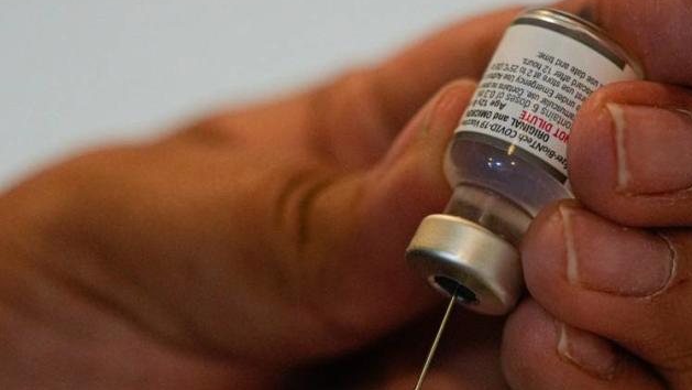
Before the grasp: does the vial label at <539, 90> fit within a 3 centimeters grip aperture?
yes
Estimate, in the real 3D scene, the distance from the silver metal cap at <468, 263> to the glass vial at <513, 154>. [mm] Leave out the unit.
12
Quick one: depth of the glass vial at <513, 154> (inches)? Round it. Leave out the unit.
6
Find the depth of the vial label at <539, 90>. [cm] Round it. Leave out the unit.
14
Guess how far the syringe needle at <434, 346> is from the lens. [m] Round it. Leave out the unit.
0.15
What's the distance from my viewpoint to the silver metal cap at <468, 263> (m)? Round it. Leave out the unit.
0.14
